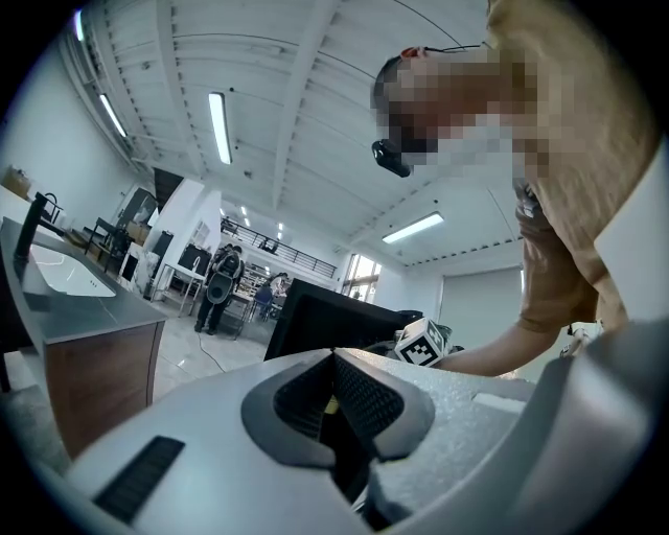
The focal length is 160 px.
Which of the point at (269, 159) and the point at (332, 271) is the camera farther from?
the point at (332, 271)
Distance, the point at (350, 225) to the point at (335, 181), in centimetres?
121 centimeters
Looking at this photo, is the point at (335, 181) or the point at (346, 242) farther from where the picture was taken?
the point at (346, 242)
If I'm looking through this camera, how far away is the point at (194, 294), in centimetres?
257 centimeters
